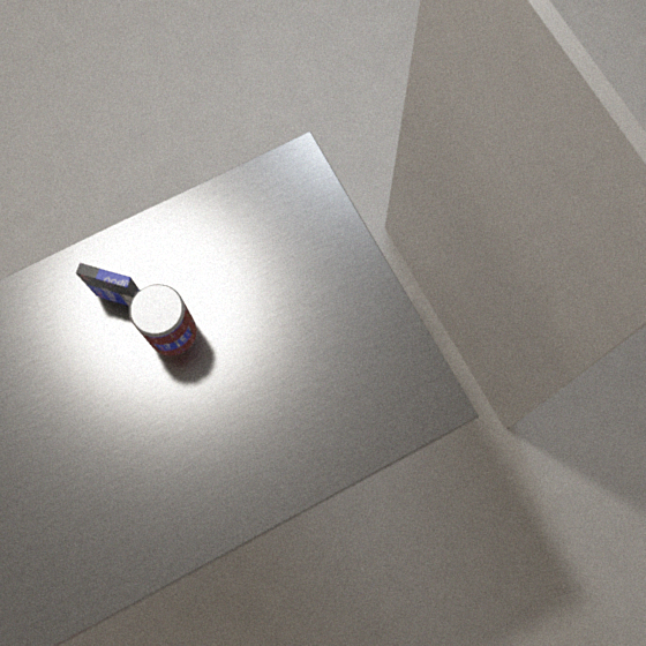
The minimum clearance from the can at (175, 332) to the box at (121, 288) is 18 mm.
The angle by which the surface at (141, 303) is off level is 0 degrees.
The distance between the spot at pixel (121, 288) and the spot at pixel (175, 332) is 102 mm.
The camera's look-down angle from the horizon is 73 degrees.
